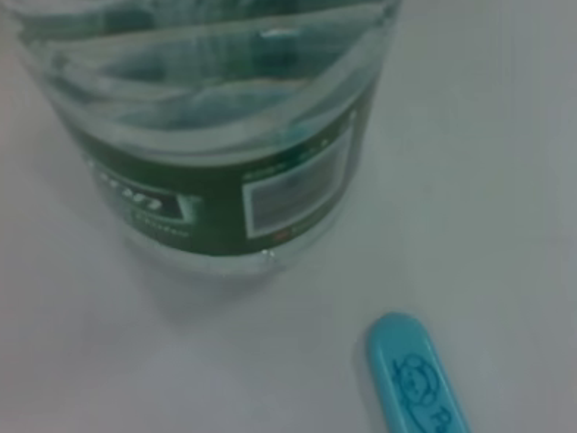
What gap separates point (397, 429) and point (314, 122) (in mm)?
90

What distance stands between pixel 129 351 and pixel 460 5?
12.1 cm

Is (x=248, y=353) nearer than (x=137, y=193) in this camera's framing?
No

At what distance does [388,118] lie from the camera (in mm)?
223

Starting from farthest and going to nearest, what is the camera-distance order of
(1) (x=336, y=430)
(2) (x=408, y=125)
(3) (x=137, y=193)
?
(2) (x=408, y=125) → (1) (x=336, y=430) → (3) (x=137, y=193)

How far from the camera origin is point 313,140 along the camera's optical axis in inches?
5.34

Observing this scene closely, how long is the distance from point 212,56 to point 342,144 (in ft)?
0.150

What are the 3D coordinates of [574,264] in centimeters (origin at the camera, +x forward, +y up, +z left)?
(21.2, -1.1, -6.7)

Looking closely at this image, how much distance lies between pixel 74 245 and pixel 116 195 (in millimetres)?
52

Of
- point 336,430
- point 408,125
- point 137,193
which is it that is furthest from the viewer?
point 408,125

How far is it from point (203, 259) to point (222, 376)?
1.29 inches

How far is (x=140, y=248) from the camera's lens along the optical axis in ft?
0.694

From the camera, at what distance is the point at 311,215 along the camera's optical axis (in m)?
0.173

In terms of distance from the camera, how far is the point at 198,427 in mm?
199

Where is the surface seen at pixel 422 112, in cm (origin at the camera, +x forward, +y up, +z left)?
(22.3, 2.6, -3.3)

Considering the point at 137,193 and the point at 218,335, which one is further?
the point at 218,335

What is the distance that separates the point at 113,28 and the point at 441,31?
14.2 cm

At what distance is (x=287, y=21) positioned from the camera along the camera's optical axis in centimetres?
10.8

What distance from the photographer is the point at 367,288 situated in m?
0.209

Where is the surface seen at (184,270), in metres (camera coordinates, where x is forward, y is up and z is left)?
(0.210, -0.013, 0.024)

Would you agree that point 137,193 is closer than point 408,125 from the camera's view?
Yes

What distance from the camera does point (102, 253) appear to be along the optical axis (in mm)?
211

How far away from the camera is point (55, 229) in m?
0.213
